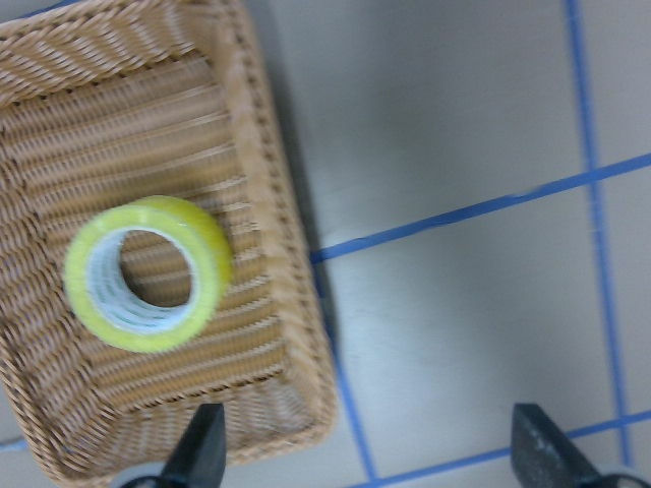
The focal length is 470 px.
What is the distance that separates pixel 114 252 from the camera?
374mm

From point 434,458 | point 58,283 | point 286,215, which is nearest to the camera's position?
point 286,215

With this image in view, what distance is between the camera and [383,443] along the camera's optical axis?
1.457ft

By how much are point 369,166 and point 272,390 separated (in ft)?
0.679

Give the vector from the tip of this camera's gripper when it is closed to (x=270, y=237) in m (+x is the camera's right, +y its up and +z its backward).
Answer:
(-0.055, 0.064, -0.183)

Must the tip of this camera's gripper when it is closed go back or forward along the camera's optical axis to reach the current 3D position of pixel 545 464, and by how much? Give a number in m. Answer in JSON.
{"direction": "back", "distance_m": 0.038}

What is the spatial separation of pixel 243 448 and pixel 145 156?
0.239 metres

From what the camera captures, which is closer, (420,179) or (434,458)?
(420,179)

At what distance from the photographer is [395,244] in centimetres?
39.3

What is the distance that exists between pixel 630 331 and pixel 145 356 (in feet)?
1.390

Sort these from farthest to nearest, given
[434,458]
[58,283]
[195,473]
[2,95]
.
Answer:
[434,458] → [58,283] → [2,95] → [195,473]

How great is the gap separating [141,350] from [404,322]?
21.4 centimetres

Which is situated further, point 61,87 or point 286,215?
point 61,87

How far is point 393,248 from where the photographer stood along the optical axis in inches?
15.51

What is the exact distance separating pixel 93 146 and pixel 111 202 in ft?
0.147

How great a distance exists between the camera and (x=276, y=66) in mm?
354

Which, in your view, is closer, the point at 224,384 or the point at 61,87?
the point at 61,87

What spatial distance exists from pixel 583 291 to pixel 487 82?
196mm

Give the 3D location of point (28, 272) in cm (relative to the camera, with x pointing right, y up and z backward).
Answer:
(-23.7, -2.1, -37.3)

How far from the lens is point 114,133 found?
36.1 cm

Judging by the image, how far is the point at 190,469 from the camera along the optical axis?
112 mm

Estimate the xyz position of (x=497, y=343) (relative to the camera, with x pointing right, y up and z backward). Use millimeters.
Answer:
(150, -86, -417)

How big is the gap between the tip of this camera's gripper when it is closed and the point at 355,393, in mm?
281

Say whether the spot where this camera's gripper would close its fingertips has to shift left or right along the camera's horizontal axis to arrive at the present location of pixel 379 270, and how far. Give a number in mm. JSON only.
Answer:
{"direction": "right", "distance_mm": 31}

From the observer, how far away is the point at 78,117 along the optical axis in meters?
0.358

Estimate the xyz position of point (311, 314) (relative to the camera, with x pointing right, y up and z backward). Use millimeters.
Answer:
(-12, -50, -340)

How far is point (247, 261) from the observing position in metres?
0.384
